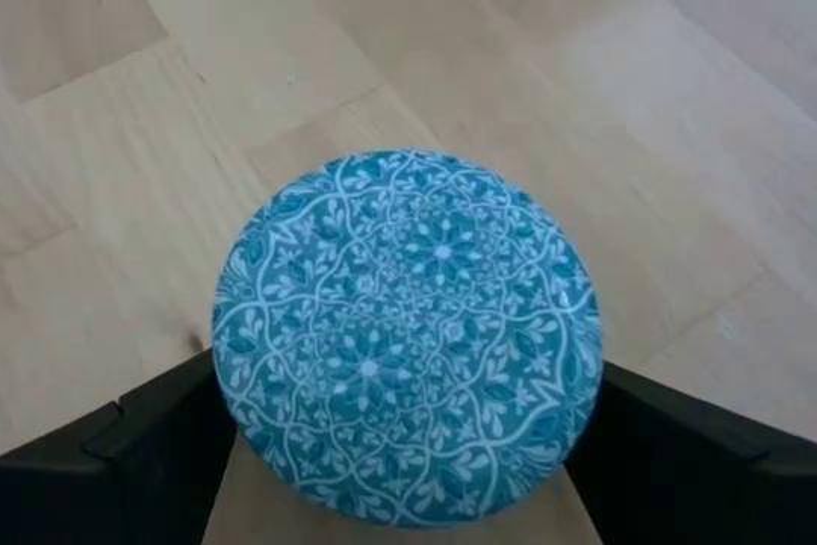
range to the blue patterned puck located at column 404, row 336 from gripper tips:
0.04 m
